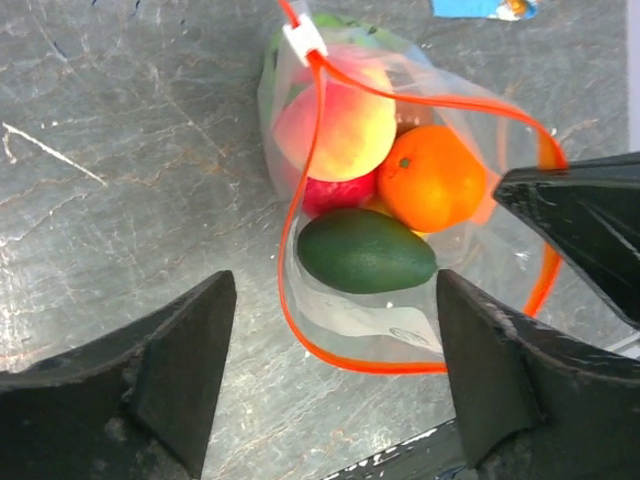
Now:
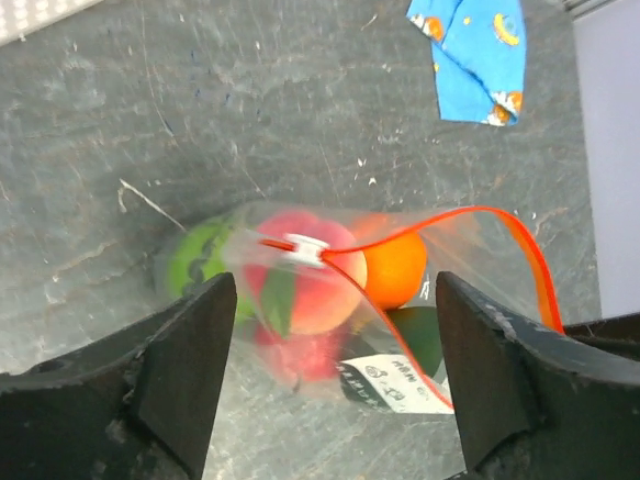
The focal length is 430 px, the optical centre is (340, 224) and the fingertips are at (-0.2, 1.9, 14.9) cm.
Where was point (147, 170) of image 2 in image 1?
[38, 109]
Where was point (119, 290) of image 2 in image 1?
[21, 255]
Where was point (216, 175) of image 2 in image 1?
[133, 108]
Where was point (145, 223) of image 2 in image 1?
[44, 175]
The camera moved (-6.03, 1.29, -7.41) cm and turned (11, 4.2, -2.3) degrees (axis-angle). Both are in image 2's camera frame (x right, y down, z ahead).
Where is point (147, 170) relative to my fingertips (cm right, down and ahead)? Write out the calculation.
In image 1: (38, 109)
Lens distortion: small
Without the rotation = (38, 109) rotated by (-11, -4.2, 2.3) degrees = (4, 178)
Shift in x = 4 - 147 = -143 px
Pixels from centre = 4 - 340 = -336 px
Depth = (focal length · move right - pixels from centre · move ahead) / shift = (430 · (-6.03) - (-336) · (-7.41)) / (-143) = (-2592.9 - 2489.76) / (-143) = -5082.66 / (-143) = 35.5 cm
Right of the camera = (x - centre x) · depth / focal length = (147 - 340) · 35.5 / 430 = -15.9 cm
Down from the camera = (y - centre y) · depth / focal length = (170 - 224) · 35.5 / 430 = -4.5 cm
From the fingertips = (right, down, depth) - fingertips = (-15.9, -4.5, 35.5) - (-0.2, 1.9, 14.9) = (-15.7, -6.4, 20.6) cm
Between the fingers? no
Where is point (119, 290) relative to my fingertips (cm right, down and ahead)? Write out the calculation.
In image 1: (21, 255)
Lens distortion: small
Without the rotation = (21, 255) rotated by (-11, -4.2, 2.3) degrees = (-45, 330)
Shift in x = -45 - 119 = -164 px
Pixels from centre = -45 - 340 = -385 px
Depth = (focal length · move right - pixels from centre · move ahead) / shift = (430 · (-6.03) - (-385) · (-7.41)) / (-164) = (-2592.9 - 2852.85) / (-164) = -5445.75 / (-164) = 33.2 cm
Right of the camera ≈ -17.3 cm
Down from the camera ≈ 5.2 cm
From the fingertips = (right, down, depth) - fingertips = (-17.3, 5.2, 33.2) - (-0.2, 1.9, 14.9) = (-17.1, 3.3, 18.3) cm
Between the fingers? no
